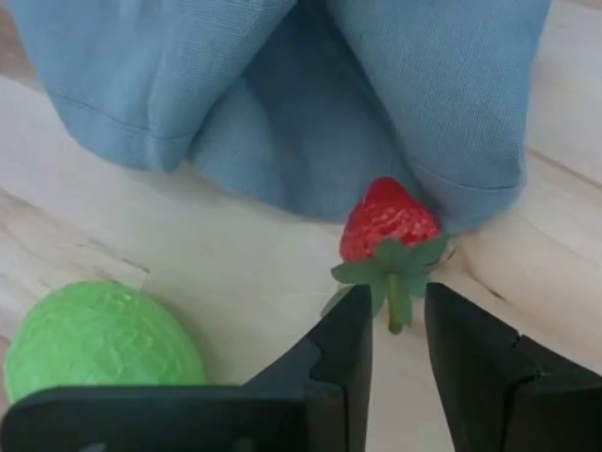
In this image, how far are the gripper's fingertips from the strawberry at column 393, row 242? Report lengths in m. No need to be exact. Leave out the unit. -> 0.02
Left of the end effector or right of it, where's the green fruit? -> left
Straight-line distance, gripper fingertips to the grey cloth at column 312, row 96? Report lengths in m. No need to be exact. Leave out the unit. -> 0.08
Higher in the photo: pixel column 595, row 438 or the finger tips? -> the finger tips
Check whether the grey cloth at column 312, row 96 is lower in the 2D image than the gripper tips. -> no
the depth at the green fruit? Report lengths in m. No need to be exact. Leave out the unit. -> 0.12
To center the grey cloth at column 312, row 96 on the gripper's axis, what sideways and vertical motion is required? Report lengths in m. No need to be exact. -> left 0.03 / up 0.05
